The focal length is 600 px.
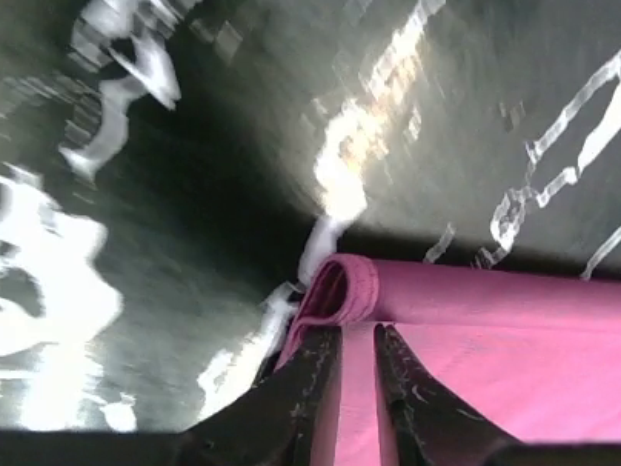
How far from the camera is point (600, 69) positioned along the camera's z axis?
129mm

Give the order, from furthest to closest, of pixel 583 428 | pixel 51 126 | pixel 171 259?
pixel 583 428, pixel 171 259, pixel 51 126

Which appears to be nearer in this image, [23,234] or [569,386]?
[23,234]

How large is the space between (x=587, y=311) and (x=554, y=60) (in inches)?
3.28

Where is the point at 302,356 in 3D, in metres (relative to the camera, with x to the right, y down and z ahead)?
(-0.001, 0.024, 0.115)

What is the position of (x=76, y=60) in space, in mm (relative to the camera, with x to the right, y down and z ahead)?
(-35, -26, 94)

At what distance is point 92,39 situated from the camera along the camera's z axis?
0.093m

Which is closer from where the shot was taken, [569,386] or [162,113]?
[162,113]

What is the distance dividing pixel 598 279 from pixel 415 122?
0.317ft

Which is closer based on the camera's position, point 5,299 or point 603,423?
point 5,299

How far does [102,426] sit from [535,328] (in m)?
0.120

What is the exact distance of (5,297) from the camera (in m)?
0.115

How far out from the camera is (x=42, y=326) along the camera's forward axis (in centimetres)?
12.1

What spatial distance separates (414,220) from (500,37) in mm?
44

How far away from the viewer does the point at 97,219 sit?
11.1 centimetres

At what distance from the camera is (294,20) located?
101 mm

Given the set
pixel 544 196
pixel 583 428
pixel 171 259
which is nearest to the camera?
pixel 171 259

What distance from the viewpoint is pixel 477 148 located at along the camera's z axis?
0.429ft

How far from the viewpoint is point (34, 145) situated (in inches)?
3.93

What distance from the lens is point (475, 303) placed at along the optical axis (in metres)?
0.149

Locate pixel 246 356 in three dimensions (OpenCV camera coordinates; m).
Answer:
(-0.015, 0.030, 0.145)

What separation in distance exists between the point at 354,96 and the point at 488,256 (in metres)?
0.064

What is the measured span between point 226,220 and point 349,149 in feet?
0.092
